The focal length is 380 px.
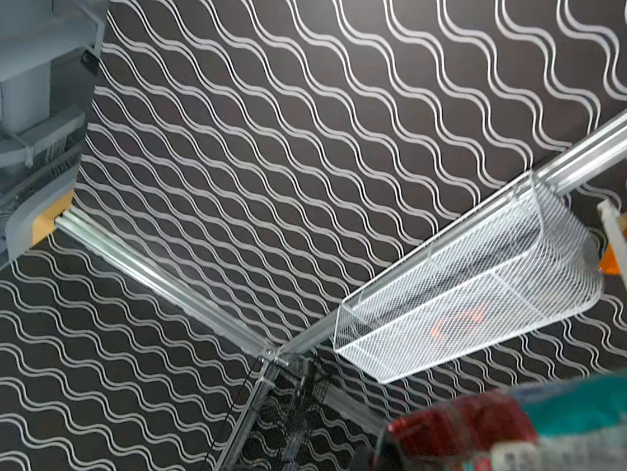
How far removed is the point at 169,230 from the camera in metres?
0.833

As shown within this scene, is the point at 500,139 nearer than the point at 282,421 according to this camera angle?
Yes

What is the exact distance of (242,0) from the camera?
0.479 meters

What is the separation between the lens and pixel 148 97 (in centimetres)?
64.6

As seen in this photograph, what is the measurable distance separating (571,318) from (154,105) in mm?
740

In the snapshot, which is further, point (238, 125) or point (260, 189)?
point (260, 189)

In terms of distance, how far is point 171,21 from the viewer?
1.782ft

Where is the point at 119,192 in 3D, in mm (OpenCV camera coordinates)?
(-370, -77, 821)

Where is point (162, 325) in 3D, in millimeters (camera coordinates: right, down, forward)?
(-323, 188, 891)

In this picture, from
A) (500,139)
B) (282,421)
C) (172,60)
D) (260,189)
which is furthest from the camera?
(282,421)

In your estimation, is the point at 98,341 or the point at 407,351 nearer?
the point at 407,351

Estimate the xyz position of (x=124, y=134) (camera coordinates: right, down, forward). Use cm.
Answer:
(-31.5, -16.1, 72.1)

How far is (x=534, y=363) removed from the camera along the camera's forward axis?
25.38 inches

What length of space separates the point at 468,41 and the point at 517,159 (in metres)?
0.144

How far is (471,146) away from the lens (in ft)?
1.481

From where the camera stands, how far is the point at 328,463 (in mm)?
933

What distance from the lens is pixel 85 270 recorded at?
0.869 m

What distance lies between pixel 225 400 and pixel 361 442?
391mm

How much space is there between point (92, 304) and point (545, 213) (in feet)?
2.787

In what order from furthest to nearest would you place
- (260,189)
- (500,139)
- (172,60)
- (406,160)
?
1. (260,189)
2. (172,60)
3. (406,160)
4. (500,139)

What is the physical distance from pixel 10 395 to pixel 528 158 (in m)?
0.892

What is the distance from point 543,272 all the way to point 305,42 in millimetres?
370

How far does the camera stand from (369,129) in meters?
0.504
